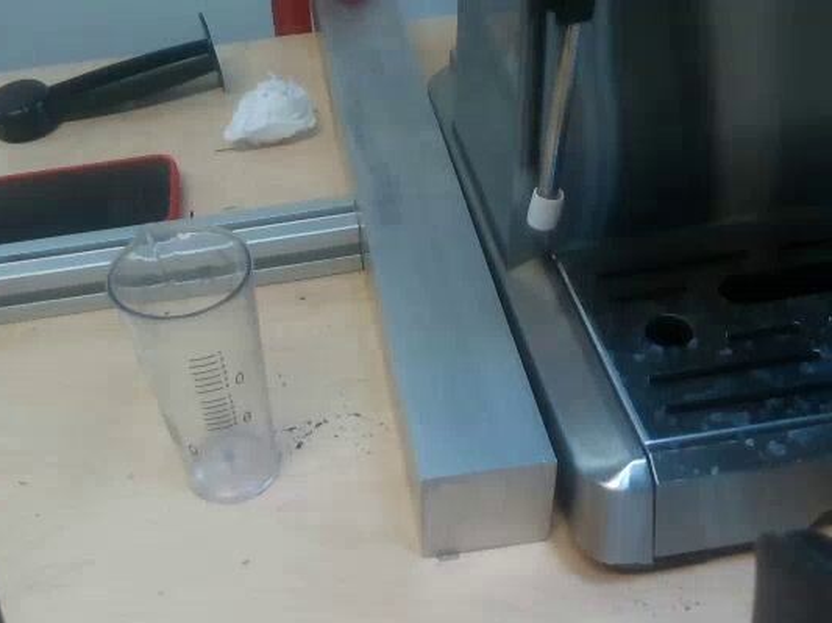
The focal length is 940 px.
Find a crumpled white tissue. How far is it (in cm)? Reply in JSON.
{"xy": [270, 113], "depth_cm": 58.4}
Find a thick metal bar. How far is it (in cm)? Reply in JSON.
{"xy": [433, 313], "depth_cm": 40.5}
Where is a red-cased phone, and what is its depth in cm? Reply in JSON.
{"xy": [44, 203], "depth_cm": 54.6}
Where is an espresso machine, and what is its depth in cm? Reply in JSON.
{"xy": [676, 313], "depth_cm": 38.6}
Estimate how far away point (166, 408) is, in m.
0.36
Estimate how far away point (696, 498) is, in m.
0.34
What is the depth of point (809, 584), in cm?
10.4
